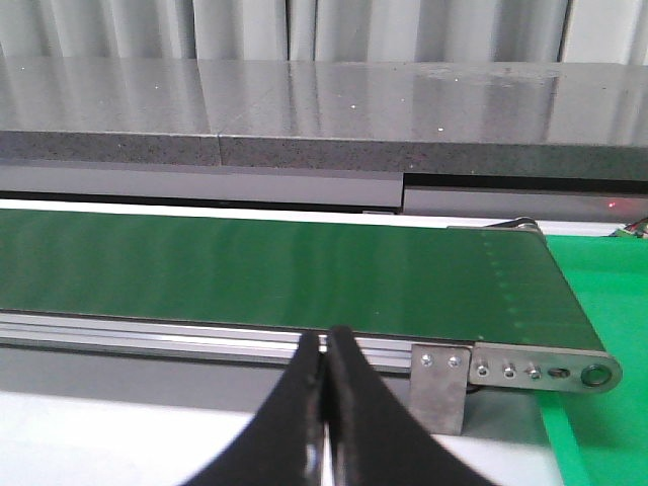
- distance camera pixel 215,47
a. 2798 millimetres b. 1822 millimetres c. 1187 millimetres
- c
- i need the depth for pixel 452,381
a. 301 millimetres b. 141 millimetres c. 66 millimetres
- a
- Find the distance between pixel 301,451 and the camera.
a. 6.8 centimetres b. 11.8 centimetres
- a
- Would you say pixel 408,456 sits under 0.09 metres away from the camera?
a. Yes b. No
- a
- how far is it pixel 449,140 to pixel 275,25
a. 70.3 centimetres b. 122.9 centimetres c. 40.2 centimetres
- a
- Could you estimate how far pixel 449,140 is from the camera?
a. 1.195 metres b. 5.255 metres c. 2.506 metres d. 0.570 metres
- d
